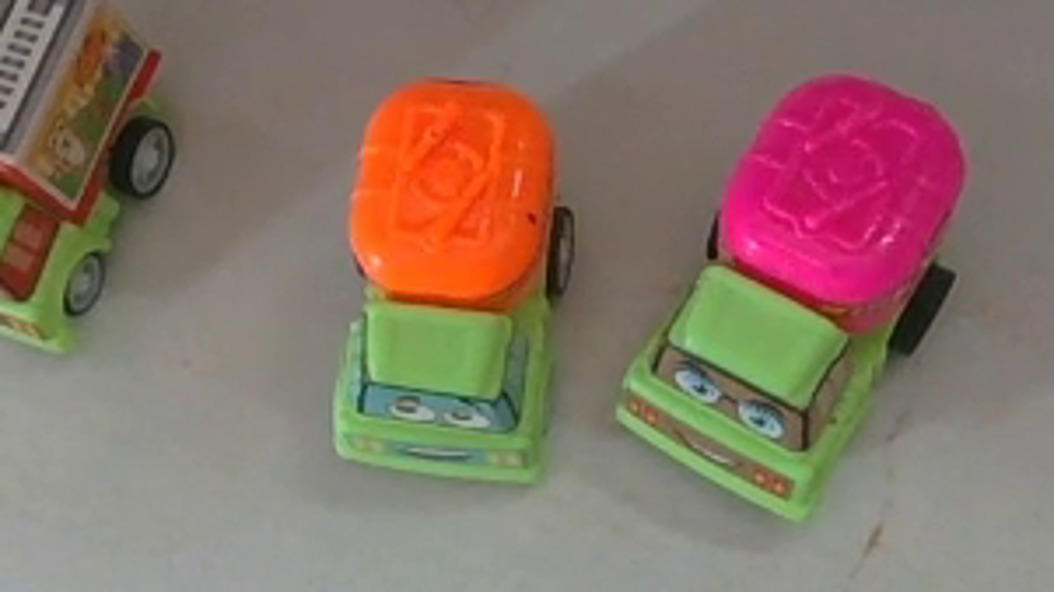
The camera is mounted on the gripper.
- Pick the item nearer the photo's left edge: the pink-topped truck or the orange-topped toy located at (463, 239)?
- The orange-topped toy.
- Splitting the picture with one vertical line so the orange-topped toy and the pink-topped truck land on different sides, which side gets the pink-topped truck: left or right?
- Right.
